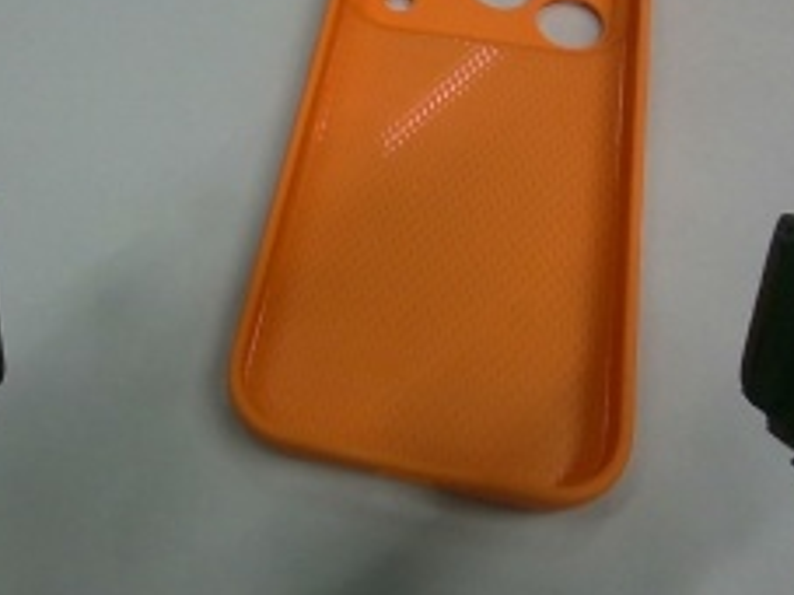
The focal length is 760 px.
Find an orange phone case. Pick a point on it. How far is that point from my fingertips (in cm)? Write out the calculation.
Where the fingertips would meet: pixel (365, 261), depth ≈ 11.4 cm
Orange phone case: pixel (452, 187), depth ≈ 17.1 cm
Ahead = object depth - fingertip depth = 17.1 - 11.4 = 5.7 cm
Right of the fingertips ≈ 2.5 cm
Down from the fingertips ≈ -1.3 cm
Total distance = √(ahead² + right² + down²) = √(5.7² + 2.5² + (-1.3)²) = 6.4 cm
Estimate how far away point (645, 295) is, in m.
0.159
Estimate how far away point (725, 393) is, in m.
0.148
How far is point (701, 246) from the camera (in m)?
0.163
